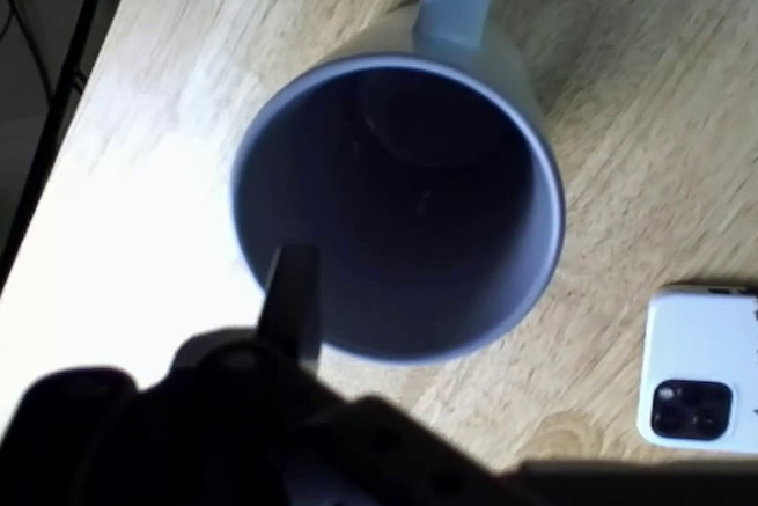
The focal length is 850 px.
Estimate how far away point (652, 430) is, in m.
0.361
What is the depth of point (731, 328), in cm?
33.9
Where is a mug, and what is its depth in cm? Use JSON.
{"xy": [400, 219], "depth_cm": 29.7}
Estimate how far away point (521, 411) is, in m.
0.379
